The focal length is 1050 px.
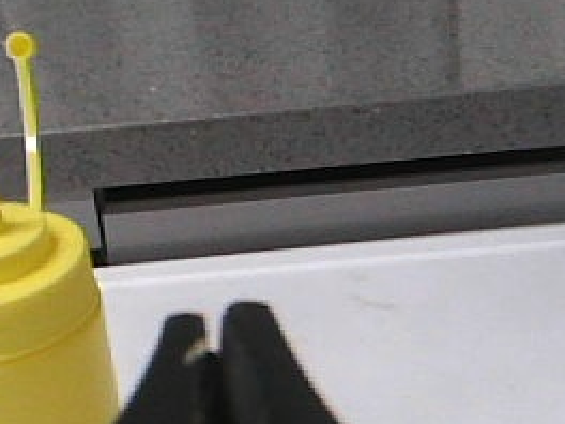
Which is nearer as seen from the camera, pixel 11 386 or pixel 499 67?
pixel 11 386

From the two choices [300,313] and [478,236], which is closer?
[300,313]

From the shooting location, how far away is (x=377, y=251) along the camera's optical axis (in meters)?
0.625

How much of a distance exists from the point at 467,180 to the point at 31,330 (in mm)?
361

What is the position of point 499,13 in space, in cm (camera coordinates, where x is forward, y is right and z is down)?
(68.7, 14.1, -12.9)

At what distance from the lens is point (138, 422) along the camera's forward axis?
0.090 m

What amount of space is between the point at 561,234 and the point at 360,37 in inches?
6.74

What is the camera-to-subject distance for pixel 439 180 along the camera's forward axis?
2.083ft

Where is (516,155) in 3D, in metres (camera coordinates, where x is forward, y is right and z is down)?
(0.633, 0.138, -0.034)

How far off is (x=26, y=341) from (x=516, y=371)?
27.7 centimetres

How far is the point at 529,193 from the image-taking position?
2.078 ft

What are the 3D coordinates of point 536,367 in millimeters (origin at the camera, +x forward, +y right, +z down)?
(528, 121, 73)

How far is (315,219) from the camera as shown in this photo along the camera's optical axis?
63.7cm

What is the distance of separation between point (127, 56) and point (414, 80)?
19.1 cm

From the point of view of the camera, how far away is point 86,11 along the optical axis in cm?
76.6

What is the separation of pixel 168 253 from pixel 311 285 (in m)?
0.097

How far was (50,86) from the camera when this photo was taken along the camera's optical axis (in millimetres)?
642

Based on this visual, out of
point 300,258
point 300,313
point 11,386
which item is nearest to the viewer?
point 11,386

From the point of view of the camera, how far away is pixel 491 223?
642 millimetres

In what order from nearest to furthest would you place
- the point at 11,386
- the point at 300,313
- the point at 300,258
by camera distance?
the point at 11,386, the point at 300,313, the point at 300,258

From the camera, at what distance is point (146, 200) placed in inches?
25.30

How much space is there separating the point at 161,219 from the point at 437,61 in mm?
189
